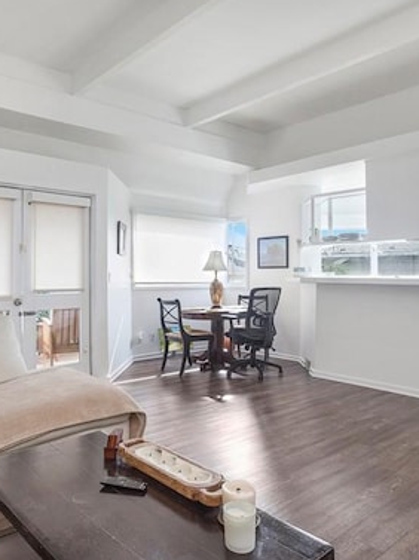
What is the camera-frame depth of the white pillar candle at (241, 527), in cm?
121.3
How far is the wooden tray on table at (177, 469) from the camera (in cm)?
160.1
